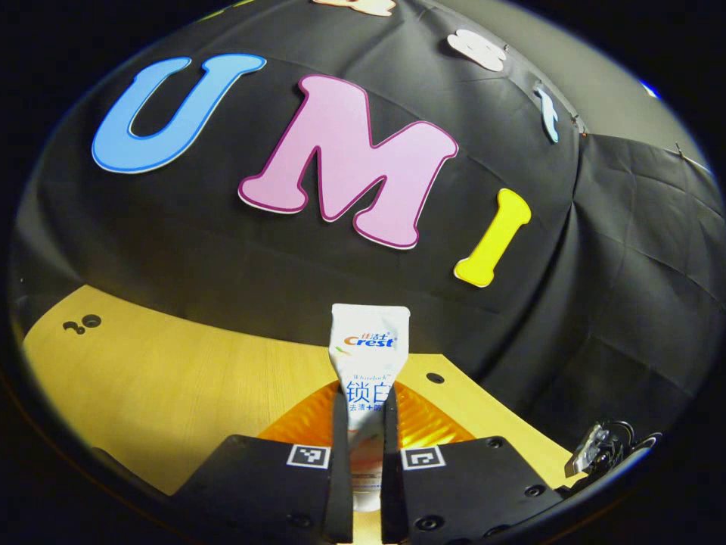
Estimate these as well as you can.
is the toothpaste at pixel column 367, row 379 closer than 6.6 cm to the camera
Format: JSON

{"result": false}

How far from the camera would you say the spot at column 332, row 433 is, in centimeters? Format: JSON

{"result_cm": 7.9}

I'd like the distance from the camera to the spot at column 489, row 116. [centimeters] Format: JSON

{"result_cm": 42.9}

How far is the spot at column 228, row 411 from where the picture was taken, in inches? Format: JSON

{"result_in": 10.5}

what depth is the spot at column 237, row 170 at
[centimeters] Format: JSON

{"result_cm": 33.8}

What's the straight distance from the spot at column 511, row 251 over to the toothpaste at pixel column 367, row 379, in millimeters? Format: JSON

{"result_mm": 674}

